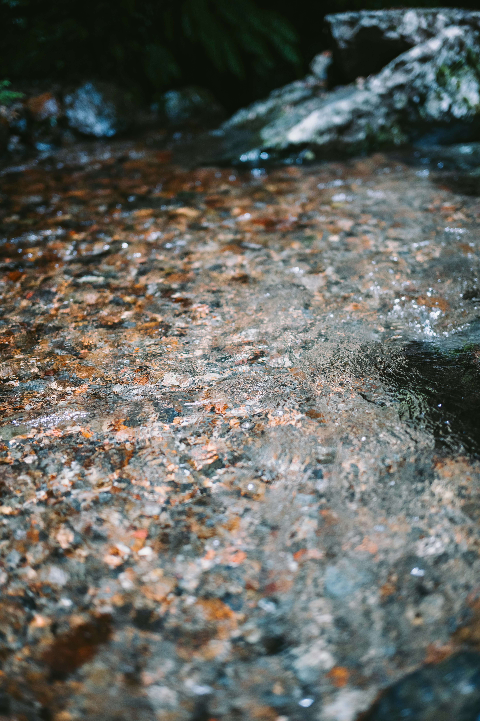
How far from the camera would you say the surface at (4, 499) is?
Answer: About 0.798 m
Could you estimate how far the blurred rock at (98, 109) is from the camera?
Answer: About 1.926 m
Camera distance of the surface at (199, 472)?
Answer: About 0.823 m
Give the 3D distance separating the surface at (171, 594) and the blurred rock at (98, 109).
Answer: About 1.752 m
